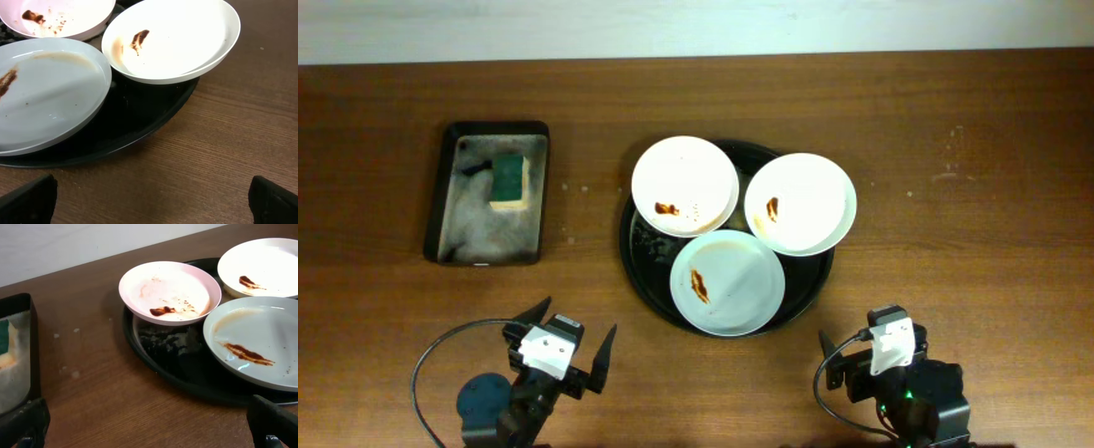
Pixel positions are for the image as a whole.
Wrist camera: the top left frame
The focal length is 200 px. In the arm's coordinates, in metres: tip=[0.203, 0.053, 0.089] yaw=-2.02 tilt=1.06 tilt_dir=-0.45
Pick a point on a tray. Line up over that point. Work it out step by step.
Tray: pixel (140, 118)
Going straight down, the gripper lands at: (151, 218)
Gap right in the picture ≈ -0.013 m
Gap up in the picture ≈ 0.101 m
Picture right, in the arm's axes = (cos(yaw), sin(yaw)) = (cos(-2.02), sin(-2.02)) = (-0.434, -0.901)
Picture up, in the arm's axes = (-sin(yaw), cos(yaw)) = (0.901, -0.434)
Move = gap right · picture right + gap up · picture up = -0.013 · (-0.434, -0.901) + 0.101 · (0.901, -0.434) = (0.097, -0.032) m
Target = tip + move = (0.203, 0.053) + (0.097, -0.032) = (0.300, 0.021) m
Distance to move = √(0.097² + (-0.032)²) = 0.102 m
Already lined up (within 0.02 m)? 0.102 ≥ 0.02, so no
